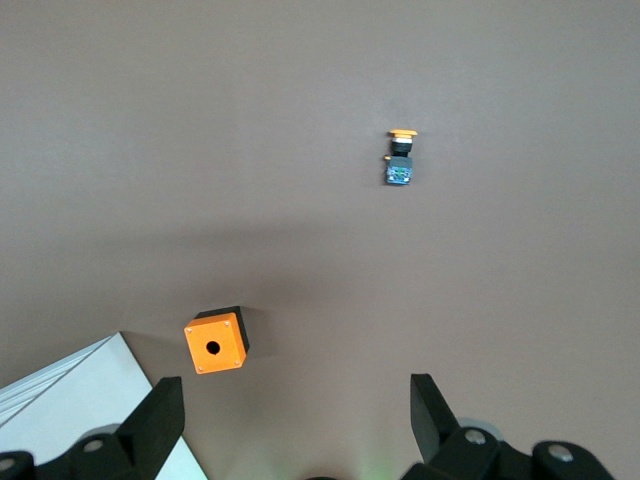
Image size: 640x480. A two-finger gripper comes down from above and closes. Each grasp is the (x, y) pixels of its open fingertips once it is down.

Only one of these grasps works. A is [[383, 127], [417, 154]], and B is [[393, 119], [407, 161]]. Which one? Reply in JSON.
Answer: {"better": "A", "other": "finger_hits_object"}

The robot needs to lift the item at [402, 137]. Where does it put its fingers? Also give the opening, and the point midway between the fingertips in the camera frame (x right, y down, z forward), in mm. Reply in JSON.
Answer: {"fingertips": [[379, 155], [416, 159]], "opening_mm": 54, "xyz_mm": [112, -124, 570]}

